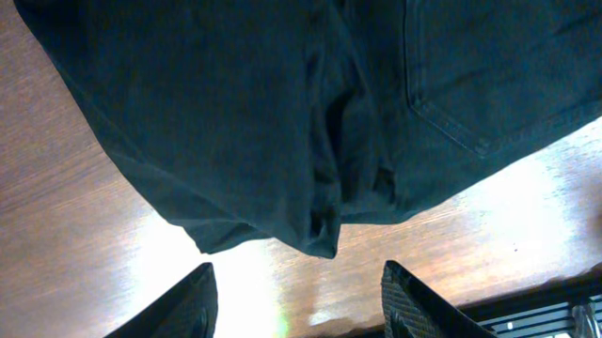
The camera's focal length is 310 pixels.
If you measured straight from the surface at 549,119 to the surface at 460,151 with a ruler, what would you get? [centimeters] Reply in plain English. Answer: roughly 6.4 centimetres
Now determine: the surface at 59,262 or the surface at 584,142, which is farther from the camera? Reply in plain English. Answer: The surface at 59,262 is the more distant one.
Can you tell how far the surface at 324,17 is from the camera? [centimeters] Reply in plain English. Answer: Estimated at 19.2 centimetres.
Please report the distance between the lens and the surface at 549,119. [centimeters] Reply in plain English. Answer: It's about 21.7 centimetres away.
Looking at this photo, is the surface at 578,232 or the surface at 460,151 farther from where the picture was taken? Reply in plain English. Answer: That's the surface at 578,232.
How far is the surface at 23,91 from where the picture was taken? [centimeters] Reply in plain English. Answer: 23.9 centimetres.
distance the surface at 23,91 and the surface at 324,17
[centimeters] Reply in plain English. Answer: The distance is about 24.1 centimetres.
